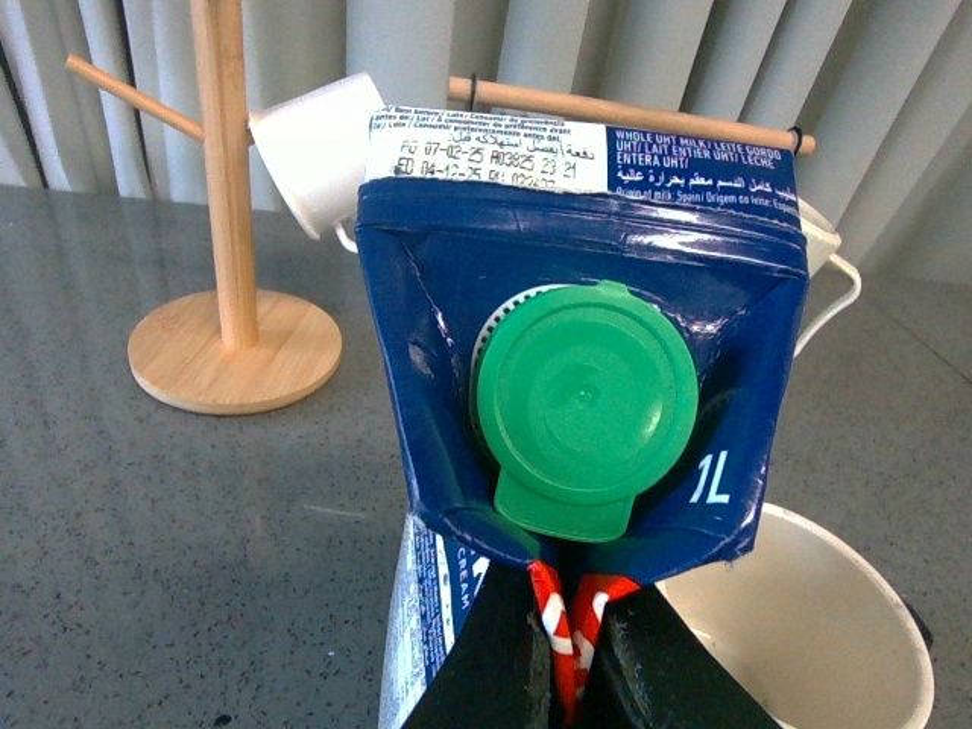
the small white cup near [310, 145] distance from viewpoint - 300 mm
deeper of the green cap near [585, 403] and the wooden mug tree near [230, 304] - The wooden mug tree
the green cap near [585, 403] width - 29 mm
